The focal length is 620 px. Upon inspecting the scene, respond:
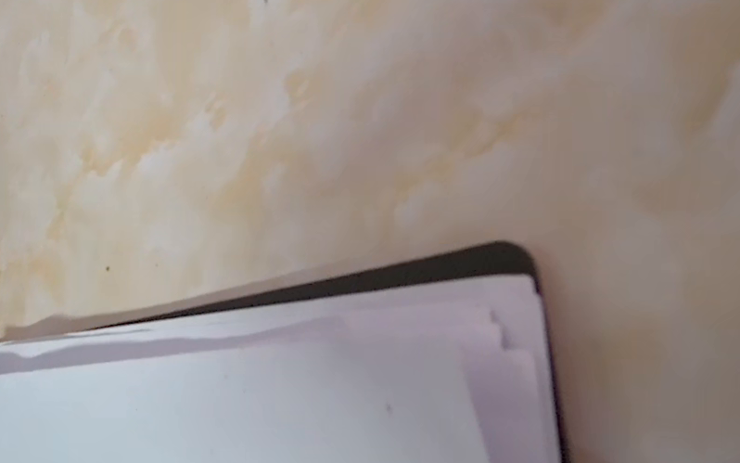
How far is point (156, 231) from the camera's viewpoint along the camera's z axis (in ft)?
0.57

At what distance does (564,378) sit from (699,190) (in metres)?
0.03

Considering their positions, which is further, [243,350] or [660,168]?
[243,350]

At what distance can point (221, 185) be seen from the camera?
0.16 meters

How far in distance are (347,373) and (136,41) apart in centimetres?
11.7

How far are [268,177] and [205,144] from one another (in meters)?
0.03

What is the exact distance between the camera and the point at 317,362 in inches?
5.26

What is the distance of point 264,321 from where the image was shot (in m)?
0.15

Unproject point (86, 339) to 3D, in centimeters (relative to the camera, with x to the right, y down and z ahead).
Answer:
(-9.0, 3.2, 18.5)

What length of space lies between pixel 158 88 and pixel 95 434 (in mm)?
97

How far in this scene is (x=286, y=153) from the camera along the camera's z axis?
146mm

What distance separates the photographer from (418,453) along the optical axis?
4.69 inches

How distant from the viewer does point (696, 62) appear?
0.326 ft

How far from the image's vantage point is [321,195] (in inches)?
5.46

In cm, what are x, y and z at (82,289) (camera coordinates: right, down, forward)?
(-9.5, 1.8, 19.3)

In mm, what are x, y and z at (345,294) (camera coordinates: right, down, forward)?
(-6, 13, 134)

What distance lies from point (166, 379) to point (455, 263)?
8.7cm

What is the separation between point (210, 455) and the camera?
5.83 inches
